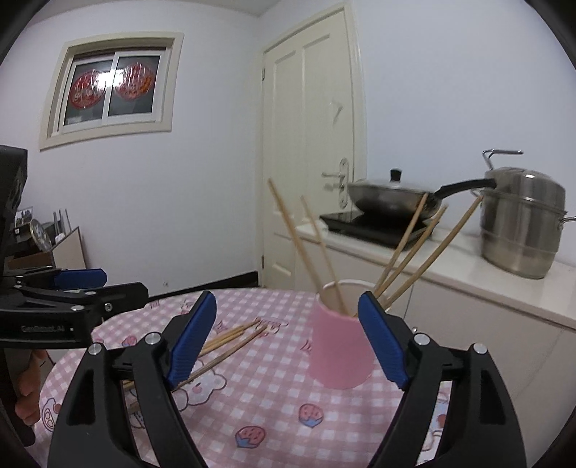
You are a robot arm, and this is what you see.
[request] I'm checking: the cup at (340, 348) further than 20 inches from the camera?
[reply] no
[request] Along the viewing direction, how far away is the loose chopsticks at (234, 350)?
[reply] It's about 10.6 inches away.
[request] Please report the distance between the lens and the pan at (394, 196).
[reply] Maybe 20.6 inches.
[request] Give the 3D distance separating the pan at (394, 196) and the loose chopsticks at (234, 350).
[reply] Close to 19.6 inches.
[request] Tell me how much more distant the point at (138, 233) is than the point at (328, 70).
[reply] Close to 11.0 inches.
